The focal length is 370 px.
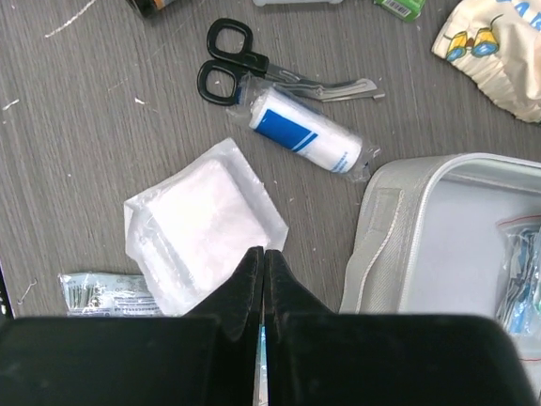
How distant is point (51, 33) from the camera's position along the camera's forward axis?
0.251 metres

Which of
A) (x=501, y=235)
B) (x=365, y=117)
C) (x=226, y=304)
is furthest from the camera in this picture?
(x=501, y=235)

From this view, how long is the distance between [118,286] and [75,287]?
0.030 metres

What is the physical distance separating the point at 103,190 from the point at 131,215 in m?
0.026

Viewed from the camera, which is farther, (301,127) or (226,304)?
(301,127)

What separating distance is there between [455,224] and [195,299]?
0.223 meters

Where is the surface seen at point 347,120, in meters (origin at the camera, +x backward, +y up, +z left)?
(-0.297, 0.066, -0.061)

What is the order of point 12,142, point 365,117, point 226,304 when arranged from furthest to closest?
point 365,117
point 12,142
point 226,304

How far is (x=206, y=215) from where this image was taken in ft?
0.857

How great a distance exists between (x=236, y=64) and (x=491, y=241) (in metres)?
0.262

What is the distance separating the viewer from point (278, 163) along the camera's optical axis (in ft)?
0.944

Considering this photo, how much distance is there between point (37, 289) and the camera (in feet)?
0.849

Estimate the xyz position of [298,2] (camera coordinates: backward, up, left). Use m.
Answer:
(-0.265, 0.143, -0.020)

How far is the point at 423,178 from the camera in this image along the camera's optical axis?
22.9 cm

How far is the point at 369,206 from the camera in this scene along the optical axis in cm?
28.3

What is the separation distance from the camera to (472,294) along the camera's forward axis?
321 millimetres

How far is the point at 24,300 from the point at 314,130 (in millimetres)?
238

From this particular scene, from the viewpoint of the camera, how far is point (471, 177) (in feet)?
0.998

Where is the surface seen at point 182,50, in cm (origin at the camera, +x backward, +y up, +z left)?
(-26.9, 11.1, 6.4)

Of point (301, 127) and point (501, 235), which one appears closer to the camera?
point (301, 127)

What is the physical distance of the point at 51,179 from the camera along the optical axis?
25.7cm

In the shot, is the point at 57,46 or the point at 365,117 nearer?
the point at 57,46

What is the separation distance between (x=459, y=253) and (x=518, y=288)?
60 millimetres
